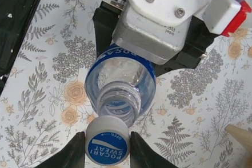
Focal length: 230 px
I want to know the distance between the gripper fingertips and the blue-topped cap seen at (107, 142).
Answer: 1.3 centimeters
